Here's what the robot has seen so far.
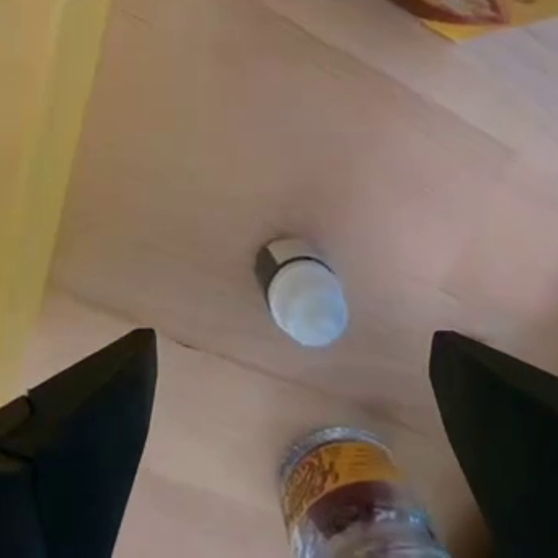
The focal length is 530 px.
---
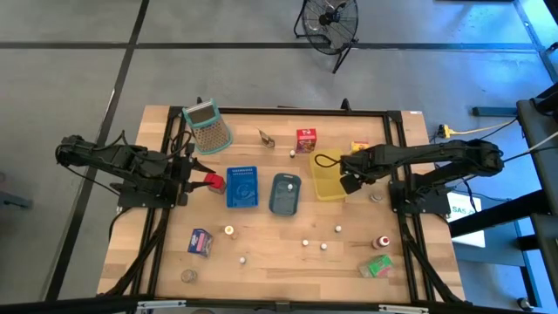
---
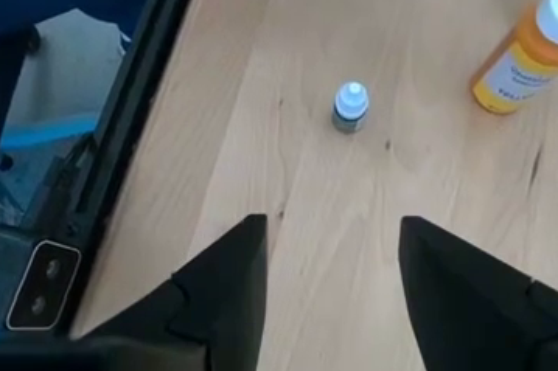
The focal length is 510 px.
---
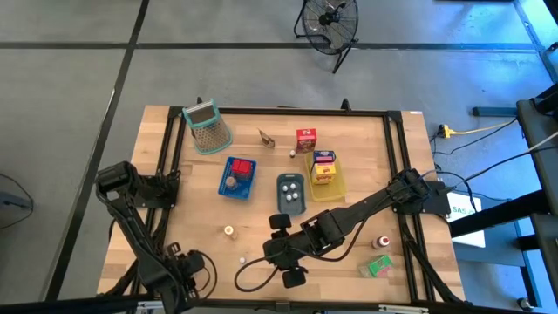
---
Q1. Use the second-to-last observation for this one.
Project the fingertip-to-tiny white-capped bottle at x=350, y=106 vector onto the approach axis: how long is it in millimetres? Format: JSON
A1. {"result_mm": 168}

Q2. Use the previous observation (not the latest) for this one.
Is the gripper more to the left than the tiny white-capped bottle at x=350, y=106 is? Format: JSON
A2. {"result": true}

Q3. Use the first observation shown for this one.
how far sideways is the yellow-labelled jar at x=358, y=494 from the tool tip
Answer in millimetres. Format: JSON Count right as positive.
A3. {"right_mm": 19}

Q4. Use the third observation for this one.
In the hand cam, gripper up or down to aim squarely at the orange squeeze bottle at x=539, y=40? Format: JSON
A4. {"result": "up"}

